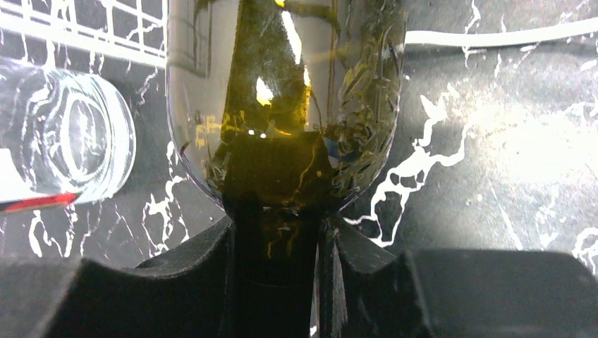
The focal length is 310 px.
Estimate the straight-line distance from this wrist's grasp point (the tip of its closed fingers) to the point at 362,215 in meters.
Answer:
0.04

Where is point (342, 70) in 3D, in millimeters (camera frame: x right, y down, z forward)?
(11, -27, 80)

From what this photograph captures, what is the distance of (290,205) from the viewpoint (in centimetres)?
9.3

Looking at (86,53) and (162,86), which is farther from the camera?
(86,53)

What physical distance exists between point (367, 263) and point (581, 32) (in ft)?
0.41

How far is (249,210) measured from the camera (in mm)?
96

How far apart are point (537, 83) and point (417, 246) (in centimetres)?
8.6

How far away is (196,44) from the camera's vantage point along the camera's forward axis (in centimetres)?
8.3

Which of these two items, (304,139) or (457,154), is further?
(457,154)

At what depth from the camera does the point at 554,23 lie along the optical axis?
0.390 ft

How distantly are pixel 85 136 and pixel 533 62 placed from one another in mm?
234

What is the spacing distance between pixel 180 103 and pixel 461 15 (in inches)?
4.81

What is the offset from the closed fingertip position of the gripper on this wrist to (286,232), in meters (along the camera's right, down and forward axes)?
(0.004, 0.002, -0.050)

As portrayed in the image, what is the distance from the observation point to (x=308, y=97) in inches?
3.14

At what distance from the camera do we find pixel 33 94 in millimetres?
165

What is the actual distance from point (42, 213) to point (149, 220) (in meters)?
0.14

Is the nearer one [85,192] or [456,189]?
[456,189]

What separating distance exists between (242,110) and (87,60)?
0.22 m

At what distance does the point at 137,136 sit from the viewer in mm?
215

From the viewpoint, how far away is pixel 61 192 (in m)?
0.18

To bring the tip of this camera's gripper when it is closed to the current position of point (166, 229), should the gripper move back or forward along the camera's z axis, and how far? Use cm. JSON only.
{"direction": "forward", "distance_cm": 6.3}

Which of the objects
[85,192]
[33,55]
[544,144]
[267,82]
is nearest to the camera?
[267,82]

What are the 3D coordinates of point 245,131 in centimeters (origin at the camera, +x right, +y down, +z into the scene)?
(-1.5, -1.1, 8.3)

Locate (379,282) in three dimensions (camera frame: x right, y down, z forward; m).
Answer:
(0.012, 0.016, 0.044)

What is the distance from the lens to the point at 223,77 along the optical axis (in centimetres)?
8.2

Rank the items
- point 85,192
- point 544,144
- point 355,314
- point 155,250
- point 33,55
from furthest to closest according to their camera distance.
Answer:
point 33,55 > point 155,250 > point 85,192 > point 544,144 > point 355,314

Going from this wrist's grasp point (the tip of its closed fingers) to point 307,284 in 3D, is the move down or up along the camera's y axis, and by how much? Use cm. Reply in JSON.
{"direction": "down", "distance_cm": 2.2}
